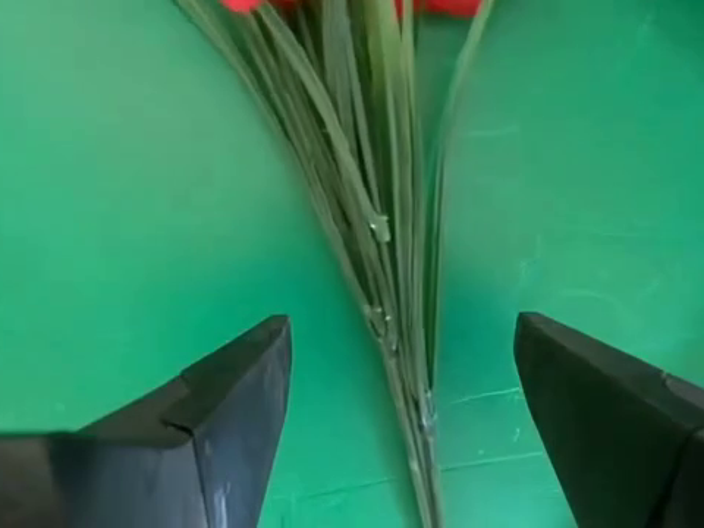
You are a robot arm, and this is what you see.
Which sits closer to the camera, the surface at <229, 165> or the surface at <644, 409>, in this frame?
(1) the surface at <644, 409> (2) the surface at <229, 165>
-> 1
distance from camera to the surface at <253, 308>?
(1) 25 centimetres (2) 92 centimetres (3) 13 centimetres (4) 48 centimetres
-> 3
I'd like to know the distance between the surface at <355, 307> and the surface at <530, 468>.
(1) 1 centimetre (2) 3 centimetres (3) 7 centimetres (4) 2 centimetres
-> 3
